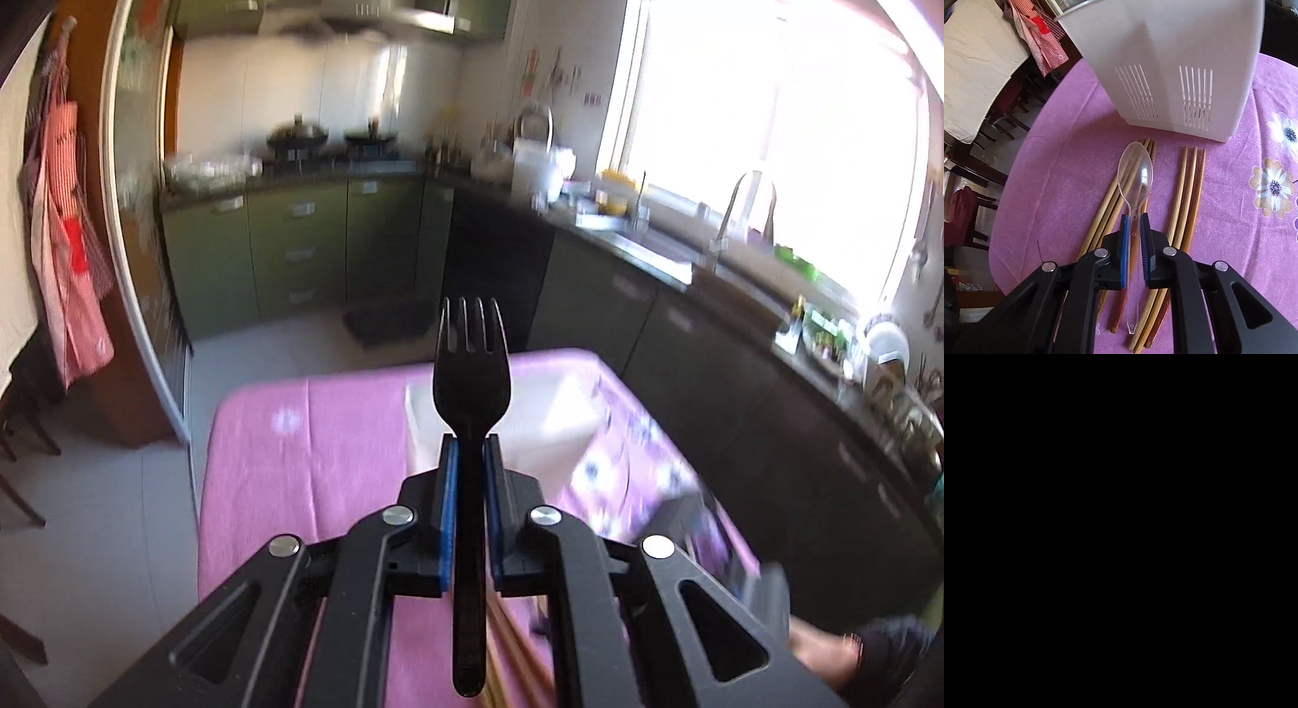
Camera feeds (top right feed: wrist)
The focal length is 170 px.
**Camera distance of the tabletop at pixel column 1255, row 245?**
11 centimeters

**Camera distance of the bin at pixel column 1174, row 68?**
10 centimeters

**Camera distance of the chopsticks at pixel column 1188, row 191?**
15 centimeters

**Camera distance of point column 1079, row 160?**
22 centimeters

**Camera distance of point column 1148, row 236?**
9 centimeters

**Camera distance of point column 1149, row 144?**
19 centimeters

